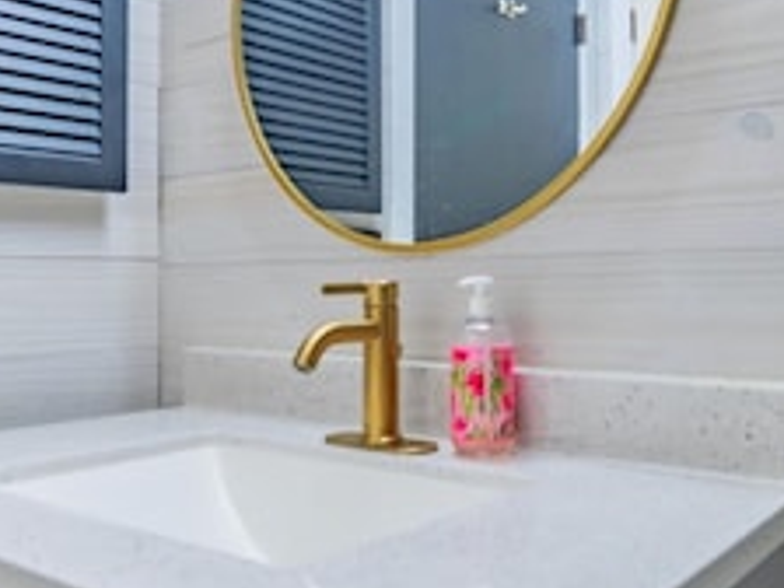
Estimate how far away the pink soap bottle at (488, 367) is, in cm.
90.3
